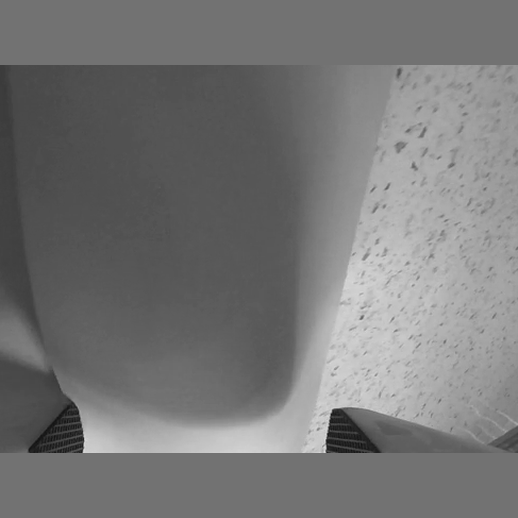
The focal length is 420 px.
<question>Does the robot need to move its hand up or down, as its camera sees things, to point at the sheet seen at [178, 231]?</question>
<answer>In the wrist camera frame, the gripper points at the sheet seen at [178, 231] by going up.</answer>
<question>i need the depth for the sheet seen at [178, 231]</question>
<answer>From the viewpoint of this photo, the sheet seen at [178, 231] is 9.1 centimeters away.</answer>
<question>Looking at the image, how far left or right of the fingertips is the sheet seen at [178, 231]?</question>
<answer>The lateral move that lines the hand up with the sheet seen at [178, 231] is 0.6 centimeters left.</answer>
